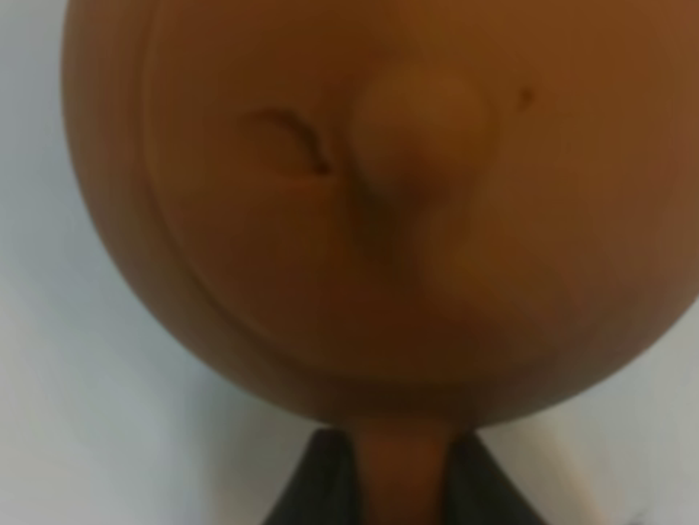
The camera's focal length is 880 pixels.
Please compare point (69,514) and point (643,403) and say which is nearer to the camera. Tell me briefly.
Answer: Point (643,403) is closest.
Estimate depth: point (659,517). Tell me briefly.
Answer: I'd estimate 221 mm.
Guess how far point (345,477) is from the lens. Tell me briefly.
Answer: It's 104 mm away.
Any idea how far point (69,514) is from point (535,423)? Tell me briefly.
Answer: That's roughly 142 mm.
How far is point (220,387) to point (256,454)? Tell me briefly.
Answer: Best guess: 21 mm.
